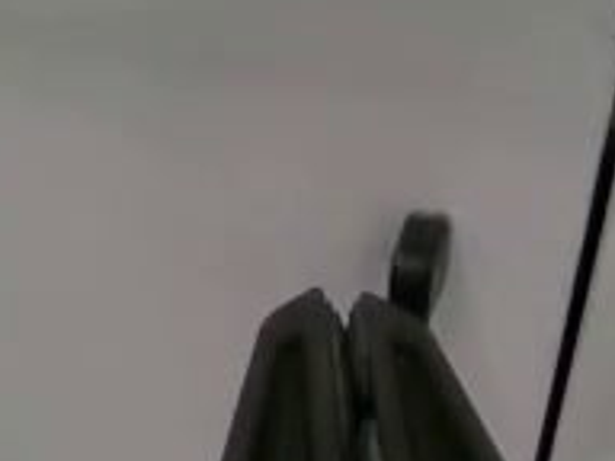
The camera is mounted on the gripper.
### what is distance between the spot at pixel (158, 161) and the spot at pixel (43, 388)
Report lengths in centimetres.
11.1

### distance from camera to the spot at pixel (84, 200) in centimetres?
30.2

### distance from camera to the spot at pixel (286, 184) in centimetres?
28.0

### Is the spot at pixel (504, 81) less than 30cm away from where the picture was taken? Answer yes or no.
Yes

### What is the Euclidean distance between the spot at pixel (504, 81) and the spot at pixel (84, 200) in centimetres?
12.4

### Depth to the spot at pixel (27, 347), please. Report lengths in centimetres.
34.3

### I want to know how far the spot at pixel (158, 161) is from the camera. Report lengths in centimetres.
28.7

